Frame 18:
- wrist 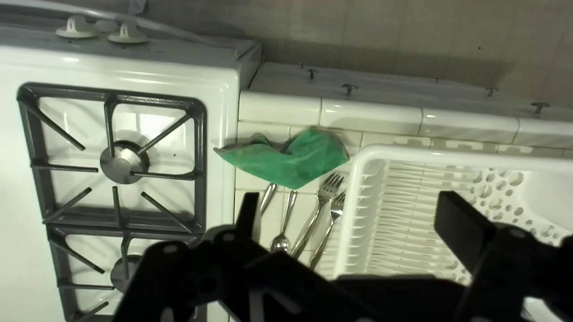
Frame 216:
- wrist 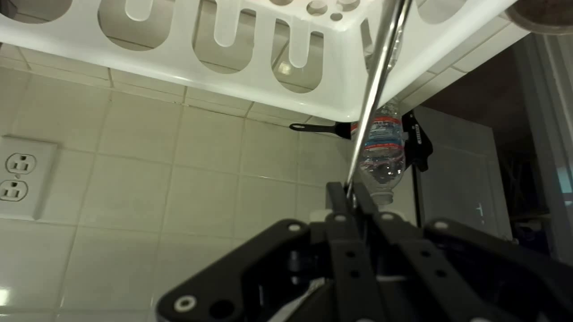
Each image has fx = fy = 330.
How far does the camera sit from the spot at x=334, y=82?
37.6 centimetres.
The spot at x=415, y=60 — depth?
28.2 centimetres.
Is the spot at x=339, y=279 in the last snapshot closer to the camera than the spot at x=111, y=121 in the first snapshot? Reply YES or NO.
YES.
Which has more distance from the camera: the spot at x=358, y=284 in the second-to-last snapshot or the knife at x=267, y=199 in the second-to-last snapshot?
The knife at x=267, y=199 in the second-to-last snapshot.
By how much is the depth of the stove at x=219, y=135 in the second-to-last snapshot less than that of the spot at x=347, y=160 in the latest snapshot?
21.4 centimetres.
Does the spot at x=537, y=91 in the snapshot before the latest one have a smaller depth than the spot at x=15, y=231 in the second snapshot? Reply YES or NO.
NO.
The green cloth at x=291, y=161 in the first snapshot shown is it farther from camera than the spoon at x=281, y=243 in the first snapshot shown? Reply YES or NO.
NO.
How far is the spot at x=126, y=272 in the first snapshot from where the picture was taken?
58.2 centimetres.
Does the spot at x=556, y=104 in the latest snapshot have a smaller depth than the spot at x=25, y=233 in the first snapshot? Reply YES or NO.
NO.
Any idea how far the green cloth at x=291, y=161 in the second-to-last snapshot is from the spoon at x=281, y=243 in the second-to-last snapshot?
16.4 centimetres.
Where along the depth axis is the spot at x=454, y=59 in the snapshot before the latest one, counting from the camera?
124.4 centimetres.
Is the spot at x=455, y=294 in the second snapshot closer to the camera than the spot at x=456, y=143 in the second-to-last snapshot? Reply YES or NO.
YES.
